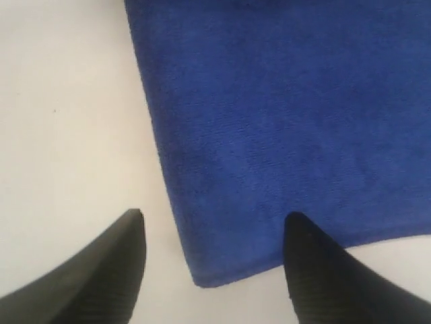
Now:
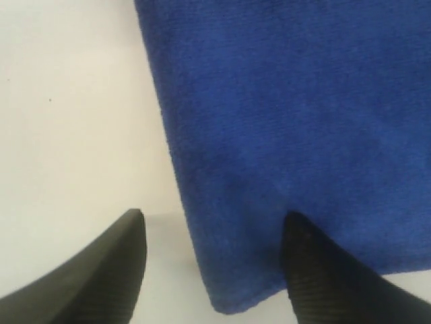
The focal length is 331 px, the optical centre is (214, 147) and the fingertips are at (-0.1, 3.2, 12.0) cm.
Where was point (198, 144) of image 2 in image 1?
[180, 146]
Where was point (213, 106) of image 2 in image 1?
[193, 117]
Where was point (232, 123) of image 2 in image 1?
[209, 131]
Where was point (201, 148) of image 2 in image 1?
[182, 150]
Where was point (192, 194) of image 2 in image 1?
[174, 187]
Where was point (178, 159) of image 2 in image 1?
[164, 158]
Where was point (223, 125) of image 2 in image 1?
[201, 133]
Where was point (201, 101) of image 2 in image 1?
[183, 113]
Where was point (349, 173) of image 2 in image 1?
[298, 171]
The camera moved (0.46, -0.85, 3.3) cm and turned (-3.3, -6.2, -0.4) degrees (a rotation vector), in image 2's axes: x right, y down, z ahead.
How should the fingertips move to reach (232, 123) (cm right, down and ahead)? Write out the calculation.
Match in image 1: (209, 131)
Lens distortion: small, but the point shifts too little to triangulate reliably
Depth by eye ≈ 11.0 cm
Right of the camera = (x - centre x) * depth / focal length = (232 - 214) * 11.0 / 331 = 0.6 cm
Down from the camera = (y - centre y) * depth / focal length = (123 - 147) * 11.0 / 331 = -0.8 cm
Offset = (right, down, depth) - fingertips = (0.6, -0.8, 11.0) - (-0.1, 3.2, 12.0) = (0.7, -4.0, -1.0) cm
Between the fingers? no
